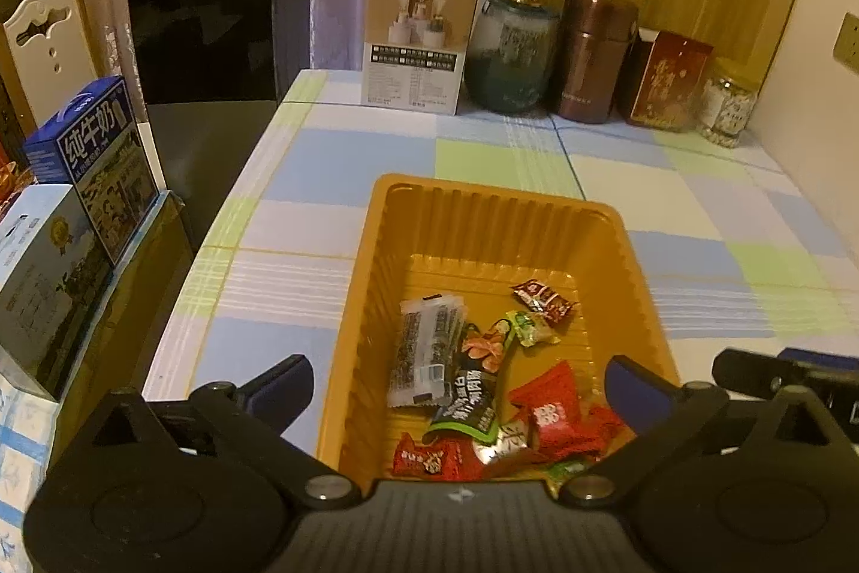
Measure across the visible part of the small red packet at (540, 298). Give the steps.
Physical size ~ 4.7 cm
Opposite edges: (520, 284), (565, 317)
Apparent size = sqrt((565 - 520)**2 + (317 - 284)**2) = 56 px
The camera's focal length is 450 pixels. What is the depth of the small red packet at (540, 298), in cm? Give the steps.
Distance from the camera = focal length * physical size / apparent size = 450 * 4.7 / 56 = 37.8 cm
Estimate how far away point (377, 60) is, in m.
0.538
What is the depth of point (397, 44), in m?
0.523
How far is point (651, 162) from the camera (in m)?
0.589
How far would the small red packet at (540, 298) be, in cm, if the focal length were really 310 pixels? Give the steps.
Distance from the camera = focal length * physical size / apparent size = 310 * 4.7 / 56 = 26.0 cm
